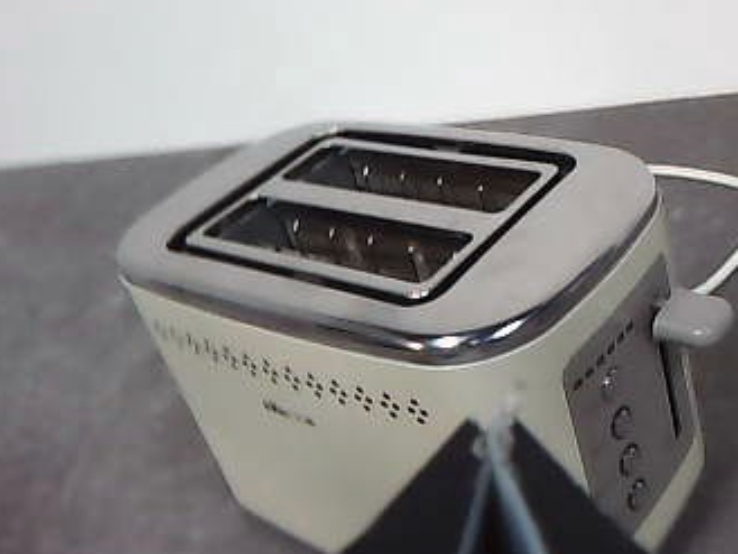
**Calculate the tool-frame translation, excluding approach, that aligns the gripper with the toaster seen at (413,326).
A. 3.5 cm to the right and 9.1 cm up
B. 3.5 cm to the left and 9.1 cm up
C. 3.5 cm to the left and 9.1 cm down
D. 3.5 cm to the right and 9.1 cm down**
C.

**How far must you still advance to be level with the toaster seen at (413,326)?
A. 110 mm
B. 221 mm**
B.

